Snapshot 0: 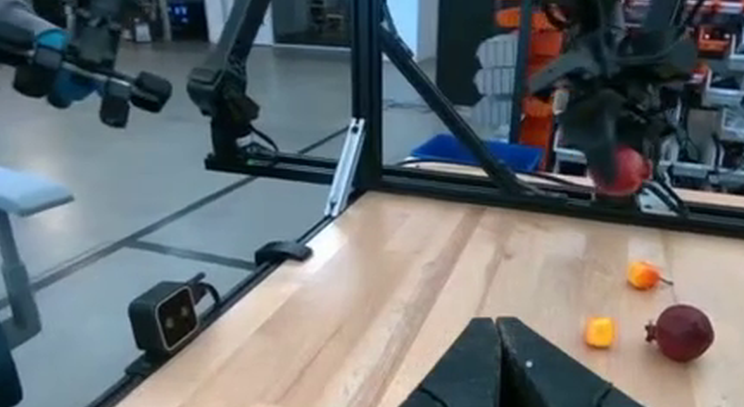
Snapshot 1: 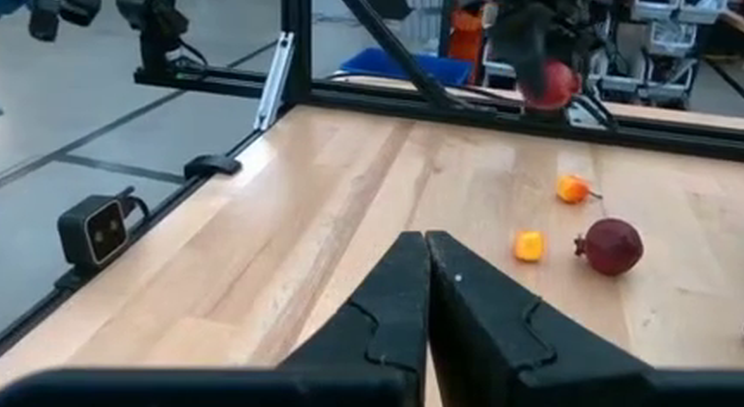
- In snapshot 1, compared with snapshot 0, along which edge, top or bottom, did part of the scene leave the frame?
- top
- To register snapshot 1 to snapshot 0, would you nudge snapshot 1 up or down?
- down
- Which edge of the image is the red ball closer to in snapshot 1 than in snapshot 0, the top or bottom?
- top
